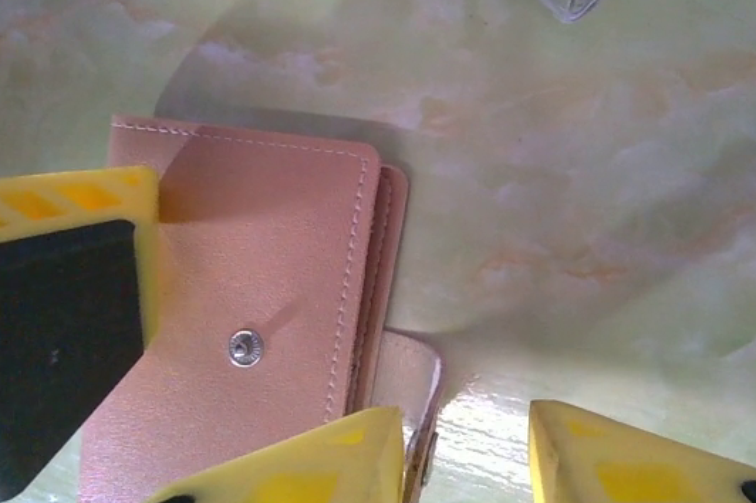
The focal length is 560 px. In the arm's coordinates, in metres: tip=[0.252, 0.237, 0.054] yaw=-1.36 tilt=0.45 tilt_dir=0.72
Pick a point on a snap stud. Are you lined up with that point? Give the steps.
Snap stud: pixel (247, 350)
Where the gripper would land: (504, 353)
Offset right in the picture ~ -0.062 m
Offset up in the picture ~ 0.001 m
Picture right, in the arm's axes = (cos(yaw), sin(yaw)) = (cos(-1.36), sin(-1.36)) = (0.209, -0.978)
Picture up, in the arm's axes = (-sin(yaw), cos(yaw)) = (0.978, 0.209)
Move = offset right * picture right + offset up * picture up = -0.062 * (0.209, -0.978) + 0.001 * (0.978, 0.209) = (-0.012, 0.061) m
Goal = tip + move = (0.252, 0.237) + (-0.012, 0.061) = (0.240, 0.298) m
Distance to move = sqrt((-0.012)**2 + 0.061**2) = 0.062 m
Lined up (within 0.02 m)? 0.062 >= 0.02, so no
